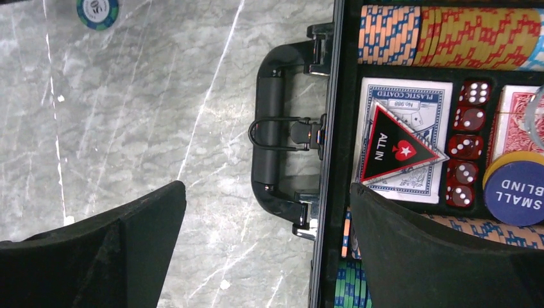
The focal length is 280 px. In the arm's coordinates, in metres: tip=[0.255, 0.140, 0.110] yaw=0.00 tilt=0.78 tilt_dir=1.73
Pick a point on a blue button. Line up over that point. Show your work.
Blue button: at (516, 193)
Spot straight below the gripper: (289, 161)
Error right in the image ≈ 0.168 m
Error up in the image ≈ -0.016 m
Image right, in the arm's axes = (cos(yaw), sin(yaw)) = (cos(0.00), sin(0.00)) = (1.000, 0.000)
Image up, in the arm's axes = (-sin(yaw), cos(yaw)) = (0.000, 1.000)
Move = error right × image right + error up × image up = 0.168 × (1.000, 0.000) + (-0.016) × (0.000, 1.000) = (0.168, -0.016) m
Target = tip + move = (0.255, 0.140) + (0.168, -0.016) = (0.423, 0.124) m
Distance to move = √(0.168² + (-0.016)²) = 0.169 m
Already lined up (within 0.02 m)? 0.169 ≥ 0.02, so no
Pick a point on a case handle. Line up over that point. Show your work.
Case handle: at (269, 109)
Spot straight below the gripper: (289, 161)
Error right in the image ≈ -0.013 m
Error up in the image ≈ 0.046 m
Image right, in the arm's axes = (cos(yaw), sin(yaw)) = (cos(0.00), sin(0.00)) = (1.000, 0.000)
Image up, in the arm's axes = (-sin(yaw), cos(yaw)) = (0.000, 1.000)
Move = error right × image right + error up × image up = -0.013 × (1.000, 0.000) + 0.046 × (0.000, 1.000) = (-0.013, 0.046) m
Target = tip + move = (0.255, 0.140) + (-0.013, 0.046) = (0.242, 0.186) m
Distance to move = √((-0.013)² + 0.046²) = 0.048 m
Already lined up (within 0.02 m)? 0.048 ≥ 0.02, so no
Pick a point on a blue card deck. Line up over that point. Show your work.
Blue card deck: at (385, 96)
Spot straight below the gripper: (289, 161)
Error right in the image ≈ 0.076 m
Error up in the image ≈ 0.054 m
Image right, in the arm's axes = (cos(yaw), sin(yaw)) = (cos(0.00), sin(0.00)) = (1.000, 0.000)
Image up, in the arm's axes = (-sin(yaw), cos(yaw)) = (0.000, 1.000)
Move = error right × image right + error up × image up = 0.076 × (1.000, 0.000) + 0.054 × (0.000, 1.000) = (0.076, 0.054) m
Target = tip + move = (0.255, 0.140) + (0.076, 0.054) = (0.331, 0.194) m
Distance to move = √(0.076² + 0.054²) = 0.093 m
Already lined up (within 0.02 m)? 0.093 ≥ 0.02, so no
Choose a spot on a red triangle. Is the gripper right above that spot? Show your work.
Red triangle: at (394, 151)
Spot straight below the gripper: (289, 161)
Error right in the image ≈ 0.082 m
Error up in the image ≈ 0.014 m
Image right, in the arm's axes = (cos(yaw), sin(yaw)) = (cos(0.00), sin(0.00)) = (1.000, 0.000)
Image up, in the arm's axes = (-sin(yaw), cos(yaw)) = (0.000, 1.000)
Move = error right × image right + error up × image up = 0.082 × (1.000, 0.000) + 0.014 × (0.000, 1.000) = (0.082, 0.014) m
Target = tip + move = (0.255, 0.140) + (0.082, 0.014) = (0.337, 0.154) m
Distance to move = √(0.082² + 0.014²) = 0.083 m
Lined up (within 0.02 m)? 0.083 ≥ 0.02, so no
